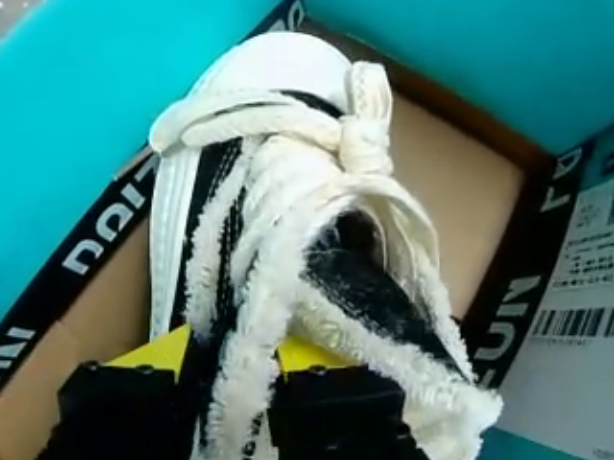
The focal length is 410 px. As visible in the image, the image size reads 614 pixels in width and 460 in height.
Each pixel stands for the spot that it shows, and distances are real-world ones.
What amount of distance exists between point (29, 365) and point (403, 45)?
28.1cm

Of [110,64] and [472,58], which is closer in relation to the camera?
[110,64]

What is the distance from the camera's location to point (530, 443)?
0.379ft

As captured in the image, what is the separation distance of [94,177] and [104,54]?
5.2 centimetres

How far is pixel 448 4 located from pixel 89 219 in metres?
0.199

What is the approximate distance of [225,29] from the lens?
168 mm

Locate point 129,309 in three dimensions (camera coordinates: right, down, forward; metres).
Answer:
(-0.091, 0.044, 0.196)

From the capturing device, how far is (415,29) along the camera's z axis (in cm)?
19.8

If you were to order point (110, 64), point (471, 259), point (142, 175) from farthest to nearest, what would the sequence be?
point (471, 259)
point (142, 175)
point (110, 64)

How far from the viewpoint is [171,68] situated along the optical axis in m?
0.152

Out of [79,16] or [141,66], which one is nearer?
[79,16]

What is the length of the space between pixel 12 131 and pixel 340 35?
199 mm

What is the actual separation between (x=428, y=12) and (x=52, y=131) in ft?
0.606

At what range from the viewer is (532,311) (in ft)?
0.542

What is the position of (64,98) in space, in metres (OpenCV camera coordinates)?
(-0.080, -0.043, 0.113)

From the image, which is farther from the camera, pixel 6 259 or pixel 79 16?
pixel 6 259

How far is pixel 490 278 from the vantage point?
0.215m

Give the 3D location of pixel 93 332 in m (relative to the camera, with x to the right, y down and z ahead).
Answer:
(-0.111, 0.058, 0.190)

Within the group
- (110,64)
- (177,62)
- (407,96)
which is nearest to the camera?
(110,64)

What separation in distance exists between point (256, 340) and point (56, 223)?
10.0 cm

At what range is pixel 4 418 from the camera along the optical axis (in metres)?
0.168

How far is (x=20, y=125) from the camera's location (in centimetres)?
10.2

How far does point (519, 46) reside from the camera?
169mm
